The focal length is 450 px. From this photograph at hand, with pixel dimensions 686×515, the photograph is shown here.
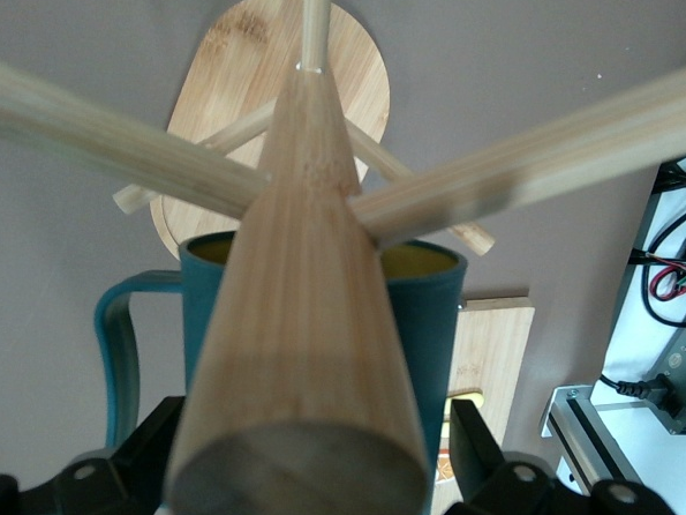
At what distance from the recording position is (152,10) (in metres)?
0.268

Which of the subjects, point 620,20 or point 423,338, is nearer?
point 423,338

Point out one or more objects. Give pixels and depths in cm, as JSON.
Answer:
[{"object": "cup", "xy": [430, 308], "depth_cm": 11.0}]

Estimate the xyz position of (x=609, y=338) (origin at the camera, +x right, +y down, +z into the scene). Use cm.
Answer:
(27.1, 8.3, 44.9)

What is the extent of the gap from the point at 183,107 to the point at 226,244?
0.601ft

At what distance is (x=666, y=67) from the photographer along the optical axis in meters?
0.305

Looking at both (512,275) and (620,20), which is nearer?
(620,20)

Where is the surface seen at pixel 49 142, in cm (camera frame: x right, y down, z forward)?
(-4.2, -1.6, 6.3)

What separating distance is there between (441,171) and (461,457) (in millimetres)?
103

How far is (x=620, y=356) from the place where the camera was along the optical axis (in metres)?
0.464

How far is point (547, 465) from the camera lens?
538mm

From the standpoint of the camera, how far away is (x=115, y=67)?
0.928 feet

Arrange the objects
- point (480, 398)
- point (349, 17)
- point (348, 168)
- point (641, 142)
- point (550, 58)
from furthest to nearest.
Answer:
point (480, 398) → point (550, 58) → point (349, 17) → point (348, 168) → point (641, 142)

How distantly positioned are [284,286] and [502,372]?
16.14 inches

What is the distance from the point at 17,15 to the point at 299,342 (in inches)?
12.57

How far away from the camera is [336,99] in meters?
0.142

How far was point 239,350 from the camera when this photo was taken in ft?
0.194

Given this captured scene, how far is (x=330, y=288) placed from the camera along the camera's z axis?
0.065 meters
